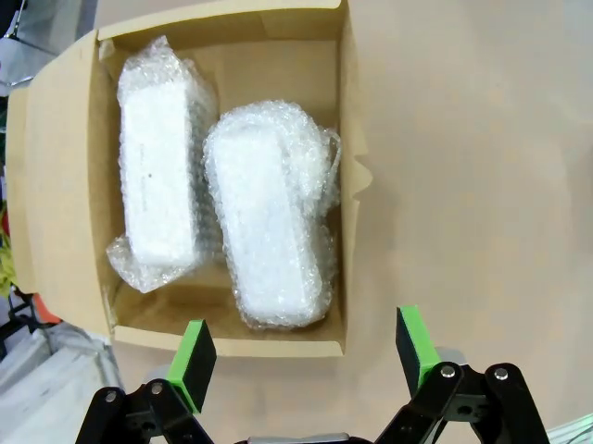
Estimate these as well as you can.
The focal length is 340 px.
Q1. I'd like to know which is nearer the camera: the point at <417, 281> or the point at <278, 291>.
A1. the point at <278, 291>

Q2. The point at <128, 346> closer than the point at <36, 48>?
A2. yes

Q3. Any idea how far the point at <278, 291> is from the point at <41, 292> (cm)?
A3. ~26.3 centimeters

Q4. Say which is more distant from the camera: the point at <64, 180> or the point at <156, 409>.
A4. the point at <64, 180>

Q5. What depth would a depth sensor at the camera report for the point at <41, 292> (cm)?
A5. ~27.4 centimeters

